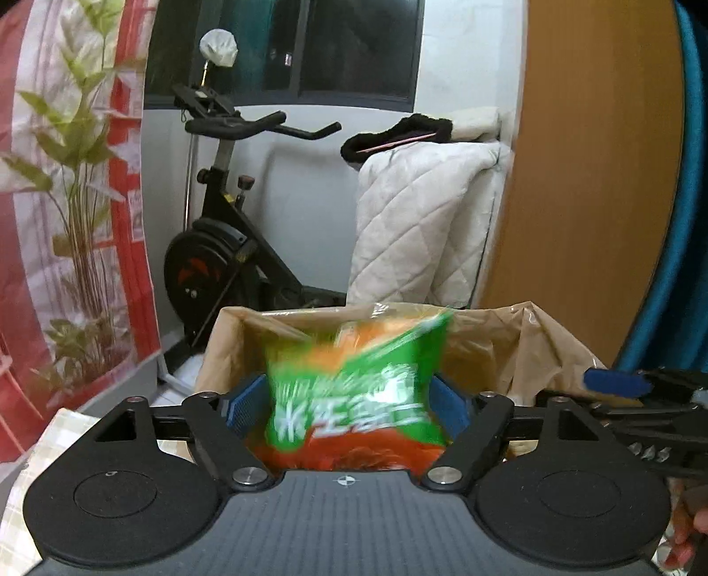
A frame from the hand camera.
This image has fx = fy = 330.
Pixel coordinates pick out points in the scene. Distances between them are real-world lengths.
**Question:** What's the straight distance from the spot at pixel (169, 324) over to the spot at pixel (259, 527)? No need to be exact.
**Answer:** 144 cm

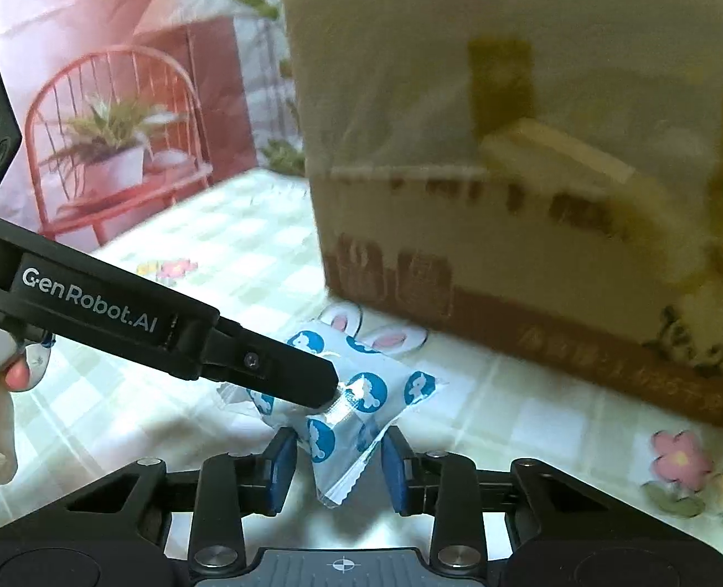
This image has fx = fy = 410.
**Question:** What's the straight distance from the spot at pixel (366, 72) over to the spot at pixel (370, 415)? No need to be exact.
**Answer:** 16 cm

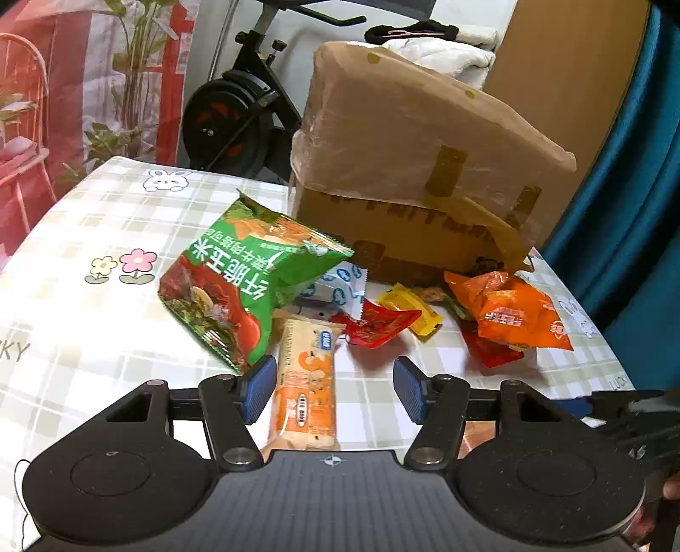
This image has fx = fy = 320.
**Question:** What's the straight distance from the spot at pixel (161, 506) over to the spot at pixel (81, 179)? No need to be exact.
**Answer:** 95 cm

